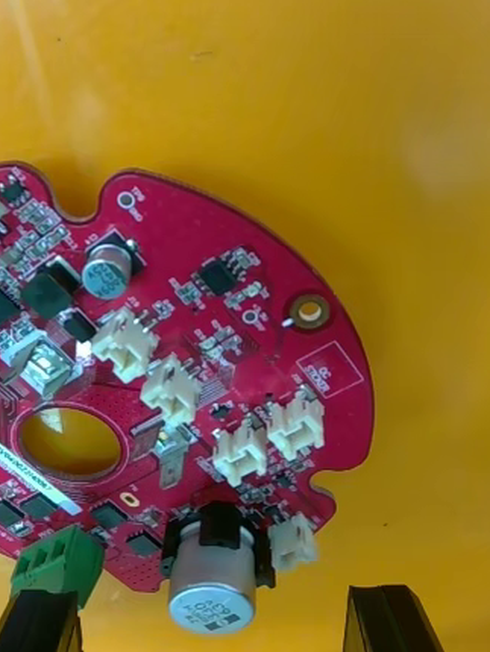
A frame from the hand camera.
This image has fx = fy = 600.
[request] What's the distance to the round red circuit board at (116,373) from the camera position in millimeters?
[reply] 88
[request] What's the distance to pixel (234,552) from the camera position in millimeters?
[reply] 109
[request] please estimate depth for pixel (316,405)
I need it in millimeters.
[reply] 98
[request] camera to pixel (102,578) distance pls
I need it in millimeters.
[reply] 134
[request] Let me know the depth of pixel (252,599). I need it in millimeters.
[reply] 106
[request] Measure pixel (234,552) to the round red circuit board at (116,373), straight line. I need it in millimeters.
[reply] 44
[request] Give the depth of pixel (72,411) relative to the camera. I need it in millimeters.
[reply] 108
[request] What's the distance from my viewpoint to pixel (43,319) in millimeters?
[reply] 91
